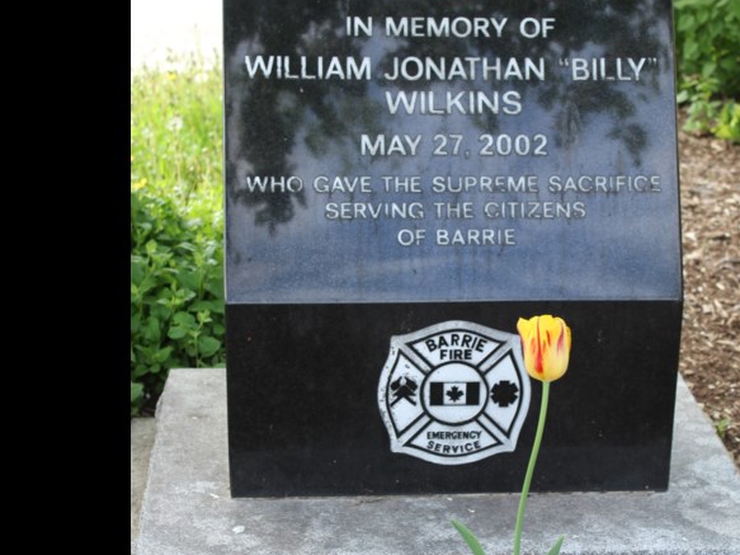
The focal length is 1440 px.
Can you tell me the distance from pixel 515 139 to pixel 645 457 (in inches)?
32.4

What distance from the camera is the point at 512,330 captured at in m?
3.32

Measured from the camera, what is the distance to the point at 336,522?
130 inches

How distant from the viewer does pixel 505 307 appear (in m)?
3.31

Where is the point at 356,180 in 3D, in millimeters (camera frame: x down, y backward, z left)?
(-223, -3328, 32)

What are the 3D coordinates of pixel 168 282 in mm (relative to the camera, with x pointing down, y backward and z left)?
(17, -4745, 658)

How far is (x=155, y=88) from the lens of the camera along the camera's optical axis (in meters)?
7.26

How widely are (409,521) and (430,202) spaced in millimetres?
736

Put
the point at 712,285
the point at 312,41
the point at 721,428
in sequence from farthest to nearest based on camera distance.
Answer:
the point at 712,285 → the point at 721,428 → the point at 312,41

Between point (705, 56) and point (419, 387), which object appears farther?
point (705, 56)

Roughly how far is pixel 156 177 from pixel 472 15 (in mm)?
2951

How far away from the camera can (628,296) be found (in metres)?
3.31

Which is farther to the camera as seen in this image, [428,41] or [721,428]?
[721,428]

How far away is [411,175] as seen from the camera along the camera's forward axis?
3.34m

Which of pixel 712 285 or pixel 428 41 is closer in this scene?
pixel 428 41

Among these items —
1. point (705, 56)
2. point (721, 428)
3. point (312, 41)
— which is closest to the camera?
point (312, 41)

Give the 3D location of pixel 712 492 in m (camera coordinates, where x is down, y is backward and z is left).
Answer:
(0.52, -3.43, -0.83)

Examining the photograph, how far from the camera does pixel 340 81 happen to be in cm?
333

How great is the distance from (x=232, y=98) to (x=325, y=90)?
0.70 ft

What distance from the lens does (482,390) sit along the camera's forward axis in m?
3.35

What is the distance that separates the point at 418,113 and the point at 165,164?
304cm

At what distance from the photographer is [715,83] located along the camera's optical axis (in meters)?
6.77

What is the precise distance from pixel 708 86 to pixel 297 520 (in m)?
4.18
